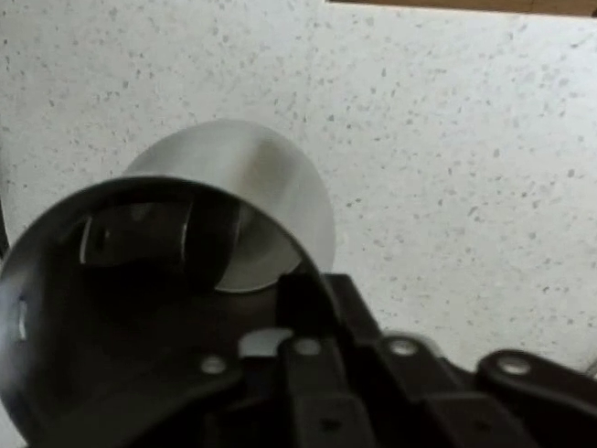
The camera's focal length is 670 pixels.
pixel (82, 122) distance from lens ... 36cm
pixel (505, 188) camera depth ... 35cm
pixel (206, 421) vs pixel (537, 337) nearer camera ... Pixel (206, 421)
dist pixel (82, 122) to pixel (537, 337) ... 27cm
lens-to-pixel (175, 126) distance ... 36cm
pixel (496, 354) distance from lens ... 13cm
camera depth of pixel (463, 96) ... 34cm
